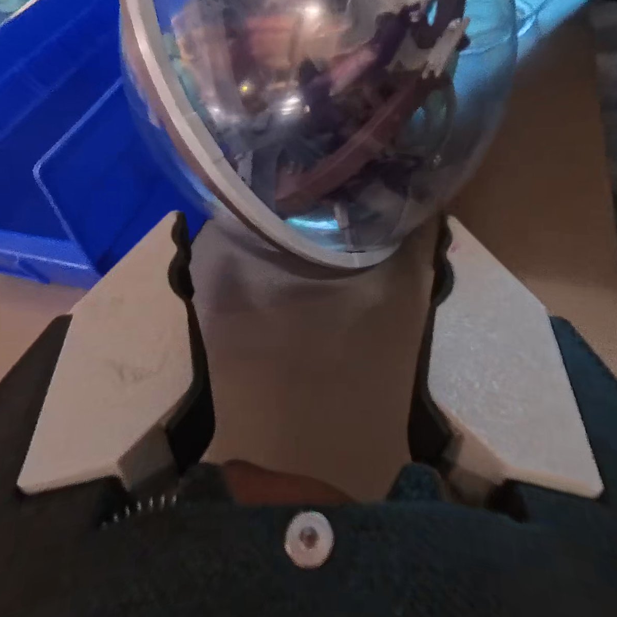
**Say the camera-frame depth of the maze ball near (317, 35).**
98 mm

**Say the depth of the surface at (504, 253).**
193 mm

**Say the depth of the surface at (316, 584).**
51 mm

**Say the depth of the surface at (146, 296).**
94 mm

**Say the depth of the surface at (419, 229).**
215 mm

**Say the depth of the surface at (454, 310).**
91 mm

